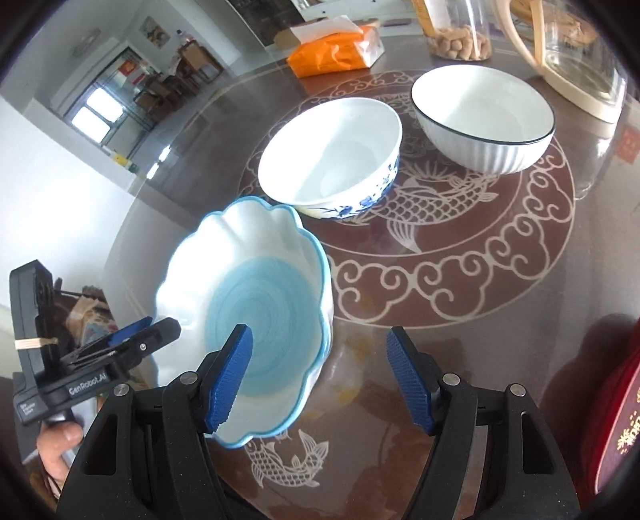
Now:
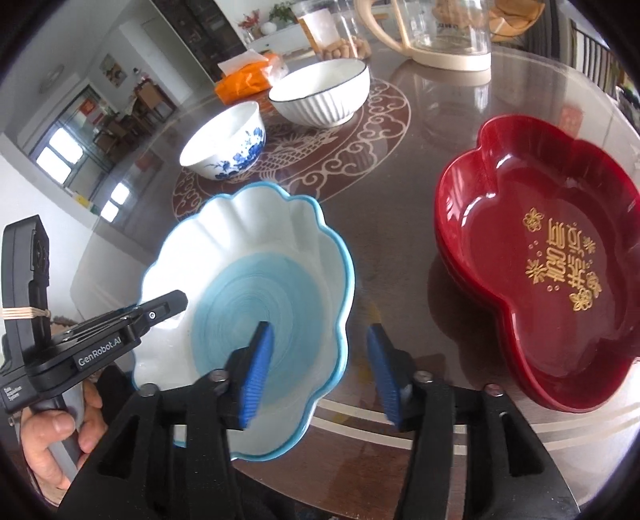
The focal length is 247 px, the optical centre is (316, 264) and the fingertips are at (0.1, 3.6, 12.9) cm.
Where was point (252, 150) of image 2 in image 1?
[385, 189]
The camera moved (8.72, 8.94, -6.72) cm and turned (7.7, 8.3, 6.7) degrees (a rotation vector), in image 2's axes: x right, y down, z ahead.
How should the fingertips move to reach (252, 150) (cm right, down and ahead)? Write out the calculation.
Match in image 1: (385, 189)
Lens distortion: too large to triangulate
Depth by eye ≈ 23.8 cm
Right of the camera ≈ -6.9 cm
Down from the camera ≈ -12.2 cm
Offset = (right, down, depth) − fingertips = (-6.9, -12.2, 23.8) − (0.1, 3.6, 12.9) = (-7.0, -15.8, 10.9) cm
Between the fingers? no
